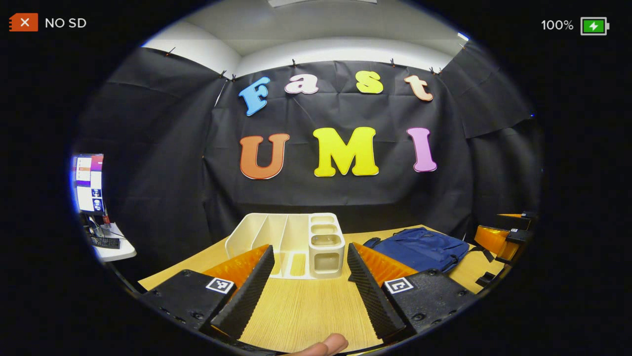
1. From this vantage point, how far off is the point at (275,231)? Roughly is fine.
Roughly 22 inches.
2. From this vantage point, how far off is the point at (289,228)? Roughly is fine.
Roughly 22 inches.
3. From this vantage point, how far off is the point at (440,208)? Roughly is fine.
Roughly 25 inches.
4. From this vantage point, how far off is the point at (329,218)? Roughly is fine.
Roughly 21 inches.
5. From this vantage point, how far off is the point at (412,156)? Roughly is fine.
Roughly 29 inches.
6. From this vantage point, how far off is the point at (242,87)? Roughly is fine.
Roughly 35 inches.
